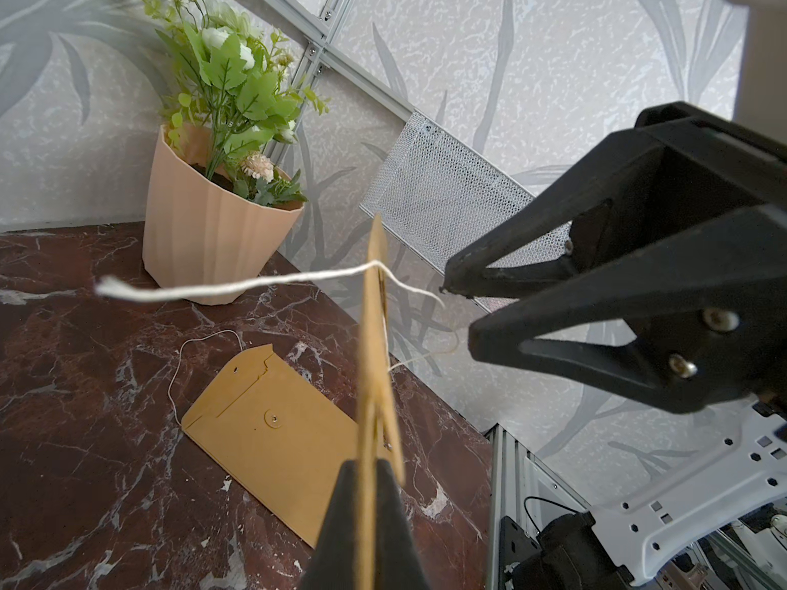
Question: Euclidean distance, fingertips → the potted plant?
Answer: 37.9 centimeters

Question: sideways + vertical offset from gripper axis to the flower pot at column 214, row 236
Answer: left by 19.1 centimeters; down by 5.5 centimeters

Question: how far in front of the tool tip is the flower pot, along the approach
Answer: 34.6 centimeters

